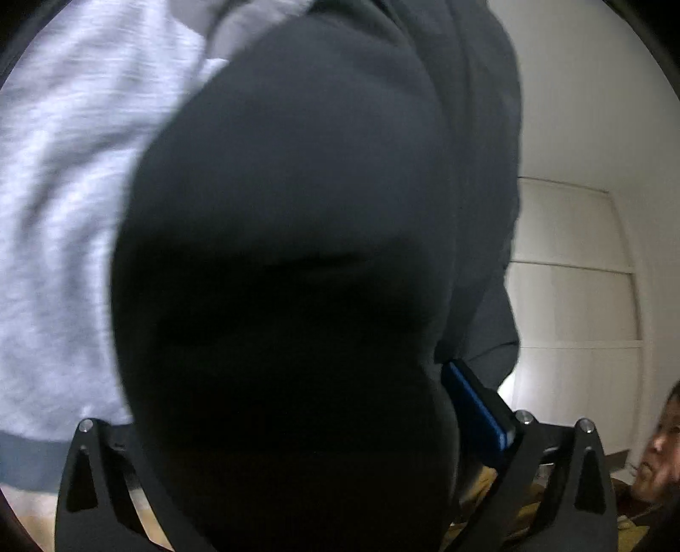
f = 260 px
Range to the surface at 524,336?
Answer:
1.38 metres from the camera.
Range to the surface at 549,400?
Answer:
1.17 metres from the camera.
Range to the surface at 534,172?
Answer:
1.62 metres from the camera.
Range to the surface at 524,356?
Answer:
1.34 metres from the camera.
Range to the surface at 520,390?
Answer:
1.28 metres from the camera.
Range to the surface at 522,328?
Answer:
1.40 metres from the camera.
The surface at 123,186: more than 0.12 metres from the lens or not? Reply YES or NO.
Answer:
NO
Judging from the image, how far is the surface at 549,400 from the surface at 520,390?
Answer:
Straight line: 0.25 metres.
